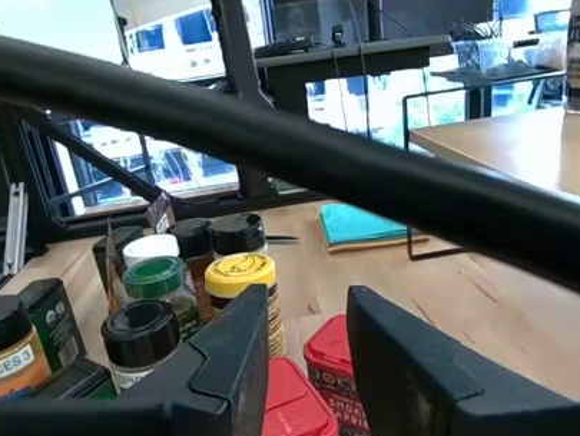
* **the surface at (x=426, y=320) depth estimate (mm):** 418
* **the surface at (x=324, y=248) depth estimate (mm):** 585
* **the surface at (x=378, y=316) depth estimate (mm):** 86
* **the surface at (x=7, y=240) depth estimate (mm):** 666
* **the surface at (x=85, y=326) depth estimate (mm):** 481
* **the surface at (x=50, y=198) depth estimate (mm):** 745
